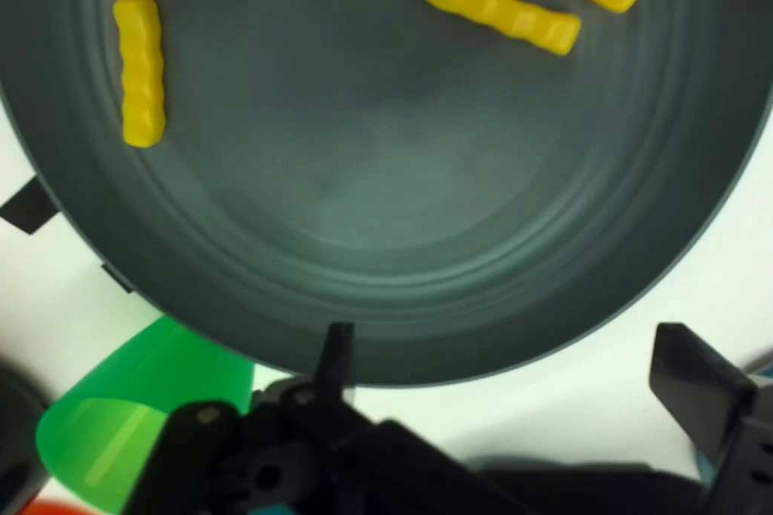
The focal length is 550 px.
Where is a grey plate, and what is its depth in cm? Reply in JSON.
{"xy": [377, 188], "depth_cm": 23.0}
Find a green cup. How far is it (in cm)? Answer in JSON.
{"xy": [204, 360], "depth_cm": 24.1}
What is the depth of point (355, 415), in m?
0.108
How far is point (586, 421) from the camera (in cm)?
29.3
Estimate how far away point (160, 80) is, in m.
0.209
